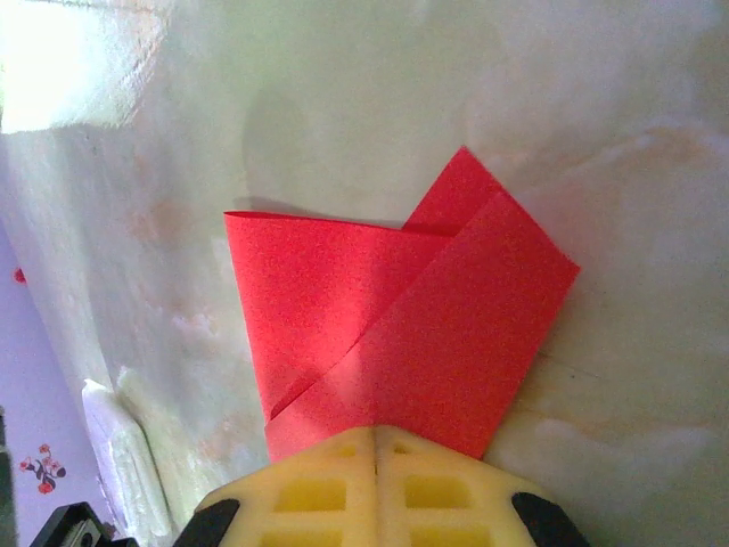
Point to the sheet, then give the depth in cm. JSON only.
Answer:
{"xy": [387, 308], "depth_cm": 7.8}

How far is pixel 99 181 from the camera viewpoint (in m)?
0.19

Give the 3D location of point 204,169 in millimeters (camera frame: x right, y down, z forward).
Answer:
(-43, -28, 116)

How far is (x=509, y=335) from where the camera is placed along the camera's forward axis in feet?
0.21

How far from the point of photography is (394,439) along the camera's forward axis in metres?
0.08

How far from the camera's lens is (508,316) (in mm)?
62

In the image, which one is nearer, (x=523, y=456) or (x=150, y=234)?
(x=523, y=456)

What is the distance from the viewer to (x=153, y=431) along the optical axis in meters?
0.27

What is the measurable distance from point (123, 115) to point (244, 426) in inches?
4.43

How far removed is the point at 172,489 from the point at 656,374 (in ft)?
0.99

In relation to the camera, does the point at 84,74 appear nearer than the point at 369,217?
No

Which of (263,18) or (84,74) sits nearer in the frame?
(263,18)

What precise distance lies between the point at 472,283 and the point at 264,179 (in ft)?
0.18

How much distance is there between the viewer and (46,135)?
0.24 meters

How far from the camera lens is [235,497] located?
2.53 inches

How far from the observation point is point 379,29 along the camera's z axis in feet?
0.21

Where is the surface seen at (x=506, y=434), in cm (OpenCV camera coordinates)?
(2.2, 2.5, 7.0)

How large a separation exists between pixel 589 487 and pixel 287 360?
0.223 feet
